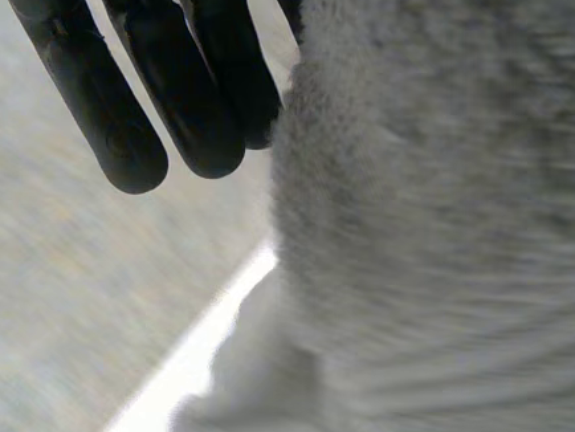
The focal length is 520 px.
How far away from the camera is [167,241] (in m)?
0.57

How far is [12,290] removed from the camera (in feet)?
1.75

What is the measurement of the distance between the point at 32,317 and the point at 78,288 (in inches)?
2.13

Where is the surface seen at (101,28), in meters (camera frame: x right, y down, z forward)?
(-0.201, -0.203, 0.544)

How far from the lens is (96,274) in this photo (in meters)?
0.55

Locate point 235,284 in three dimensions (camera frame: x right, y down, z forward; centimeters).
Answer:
(-5.9, 7.6, 58.5)

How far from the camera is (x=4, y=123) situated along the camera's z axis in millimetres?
519

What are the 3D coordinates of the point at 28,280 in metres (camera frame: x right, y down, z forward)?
(-0.269, 0.067, 0.536)

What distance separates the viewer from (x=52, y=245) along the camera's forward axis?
0.54 meters

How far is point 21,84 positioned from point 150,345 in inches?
12.15

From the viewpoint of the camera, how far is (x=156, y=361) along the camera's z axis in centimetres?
57.7

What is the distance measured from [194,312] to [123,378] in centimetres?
10.2

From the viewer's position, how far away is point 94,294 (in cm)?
55.5

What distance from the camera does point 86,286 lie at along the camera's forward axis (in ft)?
1.81

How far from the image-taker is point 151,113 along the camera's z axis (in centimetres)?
56.7
